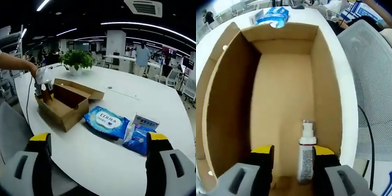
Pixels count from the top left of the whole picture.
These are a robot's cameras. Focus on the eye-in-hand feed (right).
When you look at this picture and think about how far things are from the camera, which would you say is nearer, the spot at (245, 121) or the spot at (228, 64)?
The spot at (228, 64).
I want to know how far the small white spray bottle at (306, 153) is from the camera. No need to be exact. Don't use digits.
One hundred eleven millimetres.
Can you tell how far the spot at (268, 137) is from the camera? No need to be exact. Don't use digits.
One hundred forty-one millimetres.
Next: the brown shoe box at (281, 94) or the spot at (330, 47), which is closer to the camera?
The brown shoe box at (281, 94).
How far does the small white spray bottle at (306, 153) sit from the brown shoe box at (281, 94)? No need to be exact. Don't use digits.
One hundred fourteen millimetres.
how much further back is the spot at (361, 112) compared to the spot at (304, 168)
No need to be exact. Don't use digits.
One hundred four millimetres.
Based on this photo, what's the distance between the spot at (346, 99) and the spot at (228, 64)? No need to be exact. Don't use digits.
Two hundred forty-seven millimetres.
